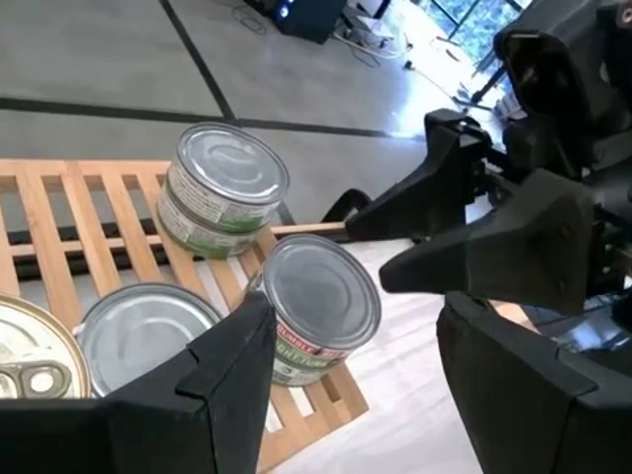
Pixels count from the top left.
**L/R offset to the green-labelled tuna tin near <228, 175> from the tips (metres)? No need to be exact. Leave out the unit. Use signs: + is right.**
-0.07

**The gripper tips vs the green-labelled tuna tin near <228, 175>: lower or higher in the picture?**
lower

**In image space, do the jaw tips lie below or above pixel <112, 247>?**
below

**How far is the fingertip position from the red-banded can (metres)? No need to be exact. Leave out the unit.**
0.17

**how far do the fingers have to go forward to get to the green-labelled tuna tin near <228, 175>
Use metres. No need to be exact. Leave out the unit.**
0.21

